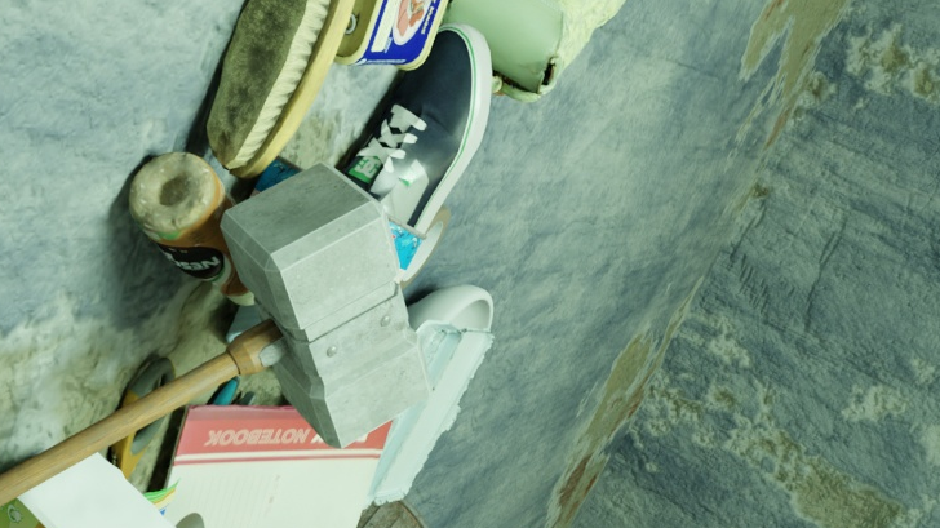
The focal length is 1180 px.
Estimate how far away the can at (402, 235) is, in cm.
86.8
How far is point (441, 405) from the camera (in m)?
1.133
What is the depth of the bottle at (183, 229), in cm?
81.1
